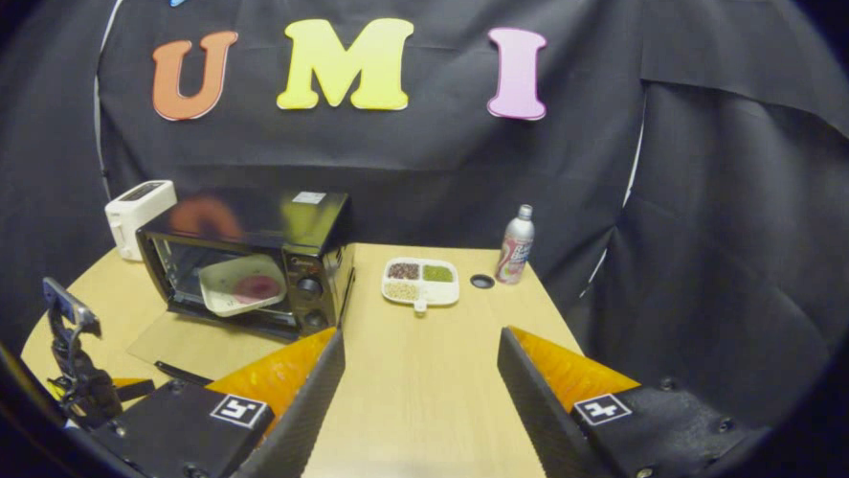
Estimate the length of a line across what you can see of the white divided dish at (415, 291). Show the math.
True span ≈ 15.9 cm
Edge pixels: (381, 282), (458, 289)
Span in pixels = √((458 - 381)² + (289 - 282)²) = 77 px
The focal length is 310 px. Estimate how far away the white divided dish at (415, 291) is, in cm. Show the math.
Distance from the camera = focal length · true span / span in pixels = 310 · 15.9 / 77 = 64.0 cm
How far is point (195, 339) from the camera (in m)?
0.39
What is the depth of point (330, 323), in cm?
42.0
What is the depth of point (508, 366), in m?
0.12
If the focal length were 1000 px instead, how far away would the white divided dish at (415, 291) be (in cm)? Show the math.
Distance from the camera = focal length · true span / span in pixels = 1000 · 15.9 / 77 = 206.5 cm
